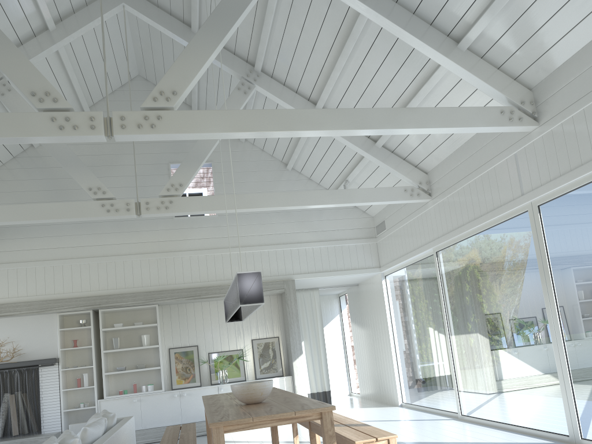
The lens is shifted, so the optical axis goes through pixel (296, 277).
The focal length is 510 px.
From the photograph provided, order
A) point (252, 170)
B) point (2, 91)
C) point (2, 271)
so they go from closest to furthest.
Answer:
1. point (2, 91)
2. point (2, 271)
3. point (252, 170)

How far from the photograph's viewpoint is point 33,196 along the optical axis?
8378mm

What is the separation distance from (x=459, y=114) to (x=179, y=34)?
4123mm

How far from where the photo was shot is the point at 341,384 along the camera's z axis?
474 inches

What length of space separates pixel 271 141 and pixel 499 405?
5542 millimetres

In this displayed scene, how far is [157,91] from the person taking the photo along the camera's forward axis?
429 cm

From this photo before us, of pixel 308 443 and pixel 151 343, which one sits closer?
pixel 308 443

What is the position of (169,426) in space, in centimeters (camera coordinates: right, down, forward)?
(-149, 176, 600)

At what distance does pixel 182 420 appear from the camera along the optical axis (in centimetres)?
833

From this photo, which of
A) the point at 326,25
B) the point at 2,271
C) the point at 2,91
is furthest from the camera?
the point at 2,271

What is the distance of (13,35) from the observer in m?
6.28

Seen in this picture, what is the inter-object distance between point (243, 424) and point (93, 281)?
5703mm

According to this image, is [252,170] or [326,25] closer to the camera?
[326,25]

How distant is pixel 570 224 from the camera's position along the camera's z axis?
4740mm

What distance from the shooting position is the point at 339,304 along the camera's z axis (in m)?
12.3

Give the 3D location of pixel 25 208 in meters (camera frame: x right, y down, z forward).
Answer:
(-3.26, -0.84, 6.14)

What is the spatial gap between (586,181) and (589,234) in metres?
0.46

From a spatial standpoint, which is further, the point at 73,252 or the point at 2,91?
the point at 73,252

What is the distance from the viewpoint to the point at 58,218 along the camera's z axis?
20.3ft

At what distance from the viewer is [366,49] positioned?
18.7 feet

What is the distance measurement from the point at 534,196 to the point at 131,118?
390 centimetres

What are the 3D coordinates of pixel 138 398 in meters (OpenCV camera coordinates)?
(-2.55, 1.95, 8.26)

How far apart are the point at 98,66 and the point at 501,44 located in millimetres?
6109
